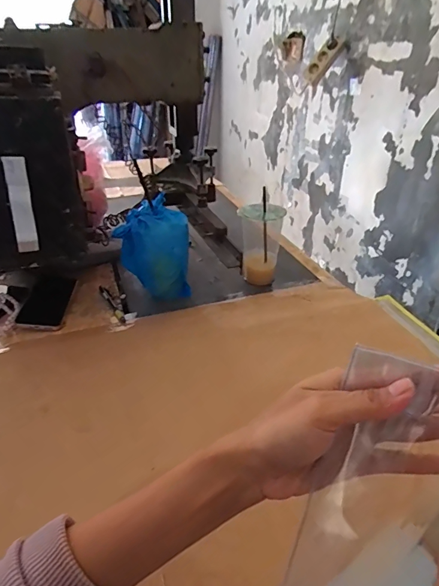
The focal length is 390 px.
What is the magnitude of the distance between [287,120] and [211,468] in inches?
71.53

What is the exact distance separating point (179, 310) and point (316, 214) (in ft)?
3.766

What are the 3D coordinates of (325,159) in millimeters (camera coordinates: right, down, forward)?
(419, -523, 1553)

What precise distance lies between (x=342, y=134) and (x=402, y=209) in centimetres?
40.1

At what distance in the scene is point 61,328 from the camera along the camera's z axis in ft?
2.189

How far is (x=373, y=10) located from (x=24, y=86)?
3.717 feet

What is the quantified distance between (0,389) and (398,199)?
118.0 cm

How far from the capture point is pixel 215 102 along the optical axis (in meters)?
2.543

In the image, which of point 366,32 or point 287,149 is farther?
point 287,149

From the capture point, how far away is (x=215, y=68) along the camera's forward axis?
244.4cm

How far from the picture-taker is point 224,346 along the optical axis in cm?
63.5

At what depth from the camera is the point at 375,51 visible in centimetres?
121.3

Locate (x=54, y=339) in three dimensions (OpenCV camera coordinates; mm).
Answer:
(-278, 79, 649)

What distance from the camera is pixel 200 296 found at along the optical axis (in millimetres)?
770

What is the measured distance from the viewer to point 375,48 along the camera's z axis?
1.215 m

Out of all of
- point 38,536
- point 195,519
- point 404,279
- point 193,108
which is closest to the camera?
point 195,519

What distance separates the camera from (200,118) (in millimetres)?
2486

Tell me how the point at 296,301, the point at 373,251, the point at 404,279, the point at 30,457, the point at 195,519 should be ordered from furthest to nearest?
the point at 373,251 → the point at 404,279 → the point at 296,301 → the point at 30,457 → the point at 195,519

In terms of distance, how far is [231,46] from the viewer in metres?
2.183

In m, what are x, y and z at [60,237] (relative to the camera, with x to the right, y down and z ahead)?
(-0.256, -0.088, 0.628)

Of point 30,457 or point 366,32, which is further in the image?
point 366,32

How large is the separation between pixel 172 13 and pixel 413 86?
714mm

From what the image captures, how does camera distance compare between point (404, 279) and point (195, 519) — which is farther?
point (404, 279)
